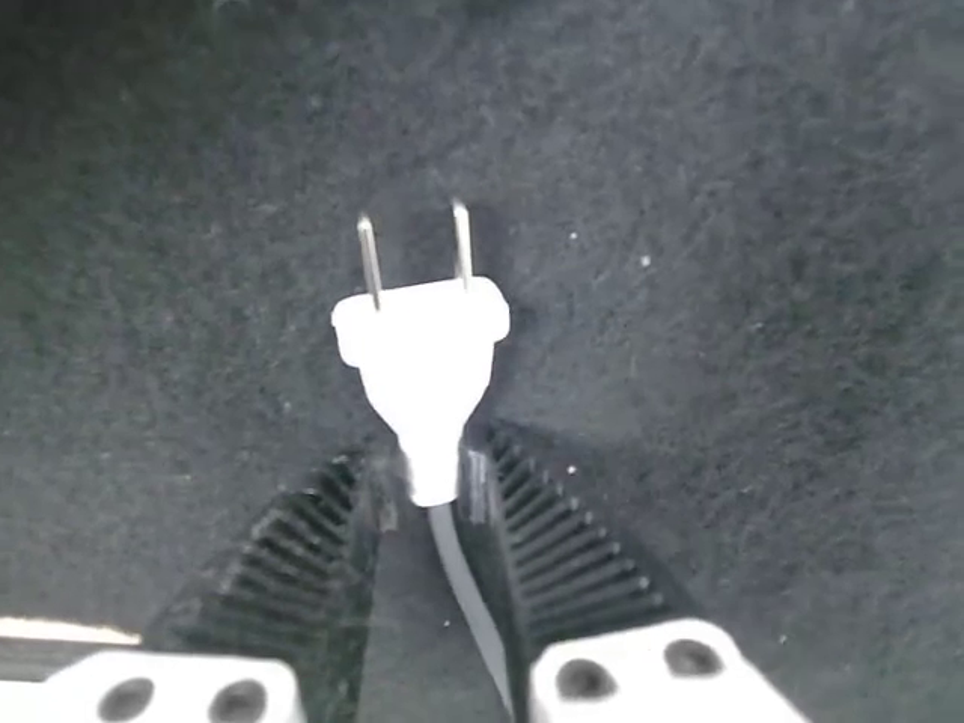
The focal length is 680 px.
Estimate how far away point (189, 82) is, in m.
0.095
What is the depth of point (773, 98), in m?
0.096
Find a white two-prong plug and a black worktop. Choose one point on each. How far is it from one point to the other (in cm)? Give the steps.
White two-prong plug: at (422, 354), depth ≈ 10.5 cm
Black worktop: at (755, 228), depth ≈ 10.4 cm
Gap across the image ≈ 5.4 cm
Depth gap = 10.5 - 10.4 = 0.1 cm
Straight-line distance = sqrt(gap across the image^2 + depth gap^2) = sqrt(5.4^2 + 0.1^2) = 5.4 cm
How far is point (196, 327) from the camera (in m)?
0.110
